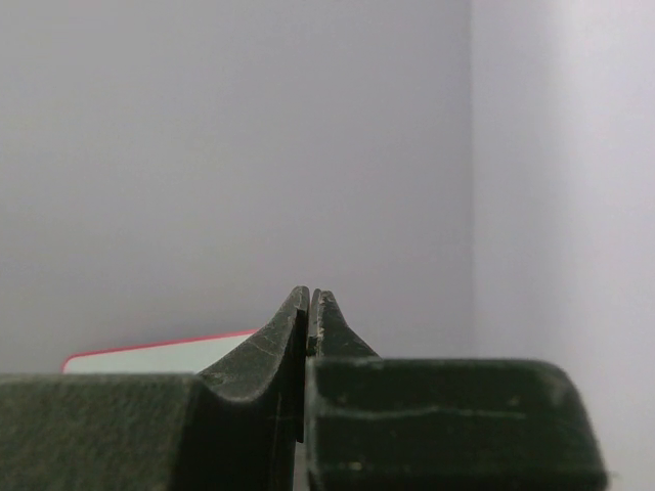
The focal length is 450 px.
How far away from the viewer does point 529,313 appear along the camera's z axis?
59.6cm

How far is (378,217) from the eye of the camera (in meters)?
0.765

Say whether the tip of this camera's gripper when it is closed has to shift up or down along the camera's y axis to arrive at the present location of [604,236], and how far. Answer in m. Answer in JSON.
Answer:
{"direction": "up", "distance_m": 0.026}

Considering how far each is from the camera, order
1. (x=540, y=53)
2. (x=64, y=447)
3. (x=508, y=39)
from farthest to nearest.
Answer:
(x=508, y=39), (x=540, y=53), (x=64, y=447)

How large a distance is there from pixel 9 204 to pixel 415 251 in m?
0.686

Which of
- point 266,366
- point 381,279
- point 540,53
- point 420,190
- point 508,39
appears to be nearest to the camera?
point 266,366

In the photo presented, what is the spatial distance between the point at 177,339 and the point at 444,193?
21.96 inches

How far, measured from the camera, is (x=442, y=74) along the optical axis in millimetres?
677

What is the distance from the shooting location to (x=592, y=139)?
41.1 centimetres

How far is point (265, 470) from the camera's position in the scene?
0.061 meters

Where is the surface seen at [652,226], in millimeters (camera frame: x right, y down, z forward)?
(261, -15, 351)

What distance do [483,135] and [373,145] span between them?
0.556ft

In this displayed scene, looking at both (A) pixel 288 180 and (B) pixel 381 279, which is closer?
(A) pixel 288 180

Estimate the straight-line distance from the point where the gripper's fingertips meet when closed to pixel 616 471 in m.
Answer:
0.475

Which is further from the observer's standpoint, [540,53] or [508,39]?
[508,39]

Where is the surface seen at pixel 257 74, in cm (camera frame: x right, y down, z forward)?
(-10.6, -25.8, 66.6)

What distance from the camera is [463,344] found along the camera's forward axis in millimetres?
879

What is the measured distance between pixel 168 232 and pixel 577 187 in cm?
61.2

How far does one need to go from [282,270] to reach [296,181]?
0.165m

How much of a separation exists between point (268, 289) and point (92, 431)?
0.788m

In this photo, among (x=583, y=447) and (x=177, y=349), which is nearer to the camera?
(x=583, y=447)

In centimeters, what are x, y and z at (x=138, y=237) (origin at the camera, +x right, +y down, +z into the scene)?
(-32.2, -1.3, 75.8)

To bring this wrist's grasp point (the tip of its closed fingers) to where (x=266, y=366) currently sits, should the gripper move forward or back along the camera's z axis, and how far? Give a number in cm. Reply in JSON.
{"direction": "back", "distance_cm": 6.9}

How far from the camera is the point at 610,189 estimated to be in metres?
0.395

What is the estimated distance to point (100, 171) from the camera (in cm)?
71.1

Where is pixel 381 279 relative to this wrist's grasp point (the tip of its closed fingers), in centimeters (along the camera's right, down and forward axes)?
(10.3, 4.5, 66.4)

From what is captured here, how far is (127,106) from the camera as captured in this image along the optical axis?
67.5cm
